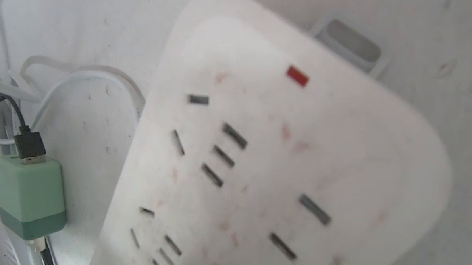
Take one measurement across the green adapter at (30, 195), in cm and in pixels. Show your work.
Actual size: about 4.5 cm
Edges: (28, 161), (34, 238)
Size in pixels = sqrt((34 - 28)^2 + (238 - 161)^2) = 77 px
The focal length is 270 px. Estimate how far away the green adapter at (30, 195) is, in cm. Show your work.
Depth = focal length * actual size / size in pixels = 270 * 4.5 / 77 = 15.8 cm
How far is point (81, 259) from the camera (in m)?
0.177
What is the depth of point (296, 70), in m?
0.062
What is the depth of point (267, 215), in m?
0.071
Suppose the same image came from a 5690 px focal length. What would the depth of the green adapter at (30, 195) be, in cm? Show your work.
Depth = focal length * actual size / size in pixels = 5690 * 4.5 / 77 = 332.5 cm
